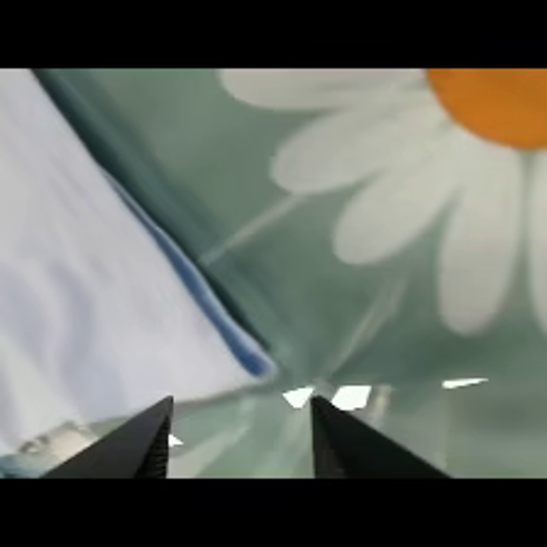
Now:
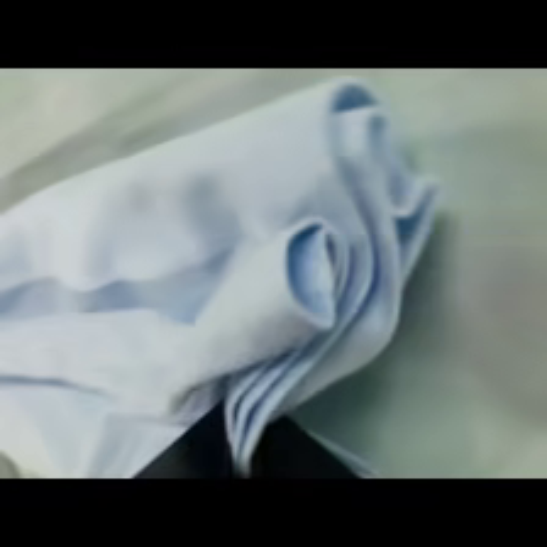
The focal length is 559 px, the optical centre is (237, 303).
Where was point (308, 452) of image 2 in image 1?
on the gripper
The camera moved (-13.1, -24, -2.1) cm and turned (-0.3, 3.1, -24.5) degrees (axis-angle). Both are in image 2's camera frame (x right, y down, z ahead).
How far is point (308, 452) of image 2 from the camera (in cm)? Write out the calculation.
Match in image 1: it moves with the camera, so can't triangulate
Depth ≈ 14.5 cm
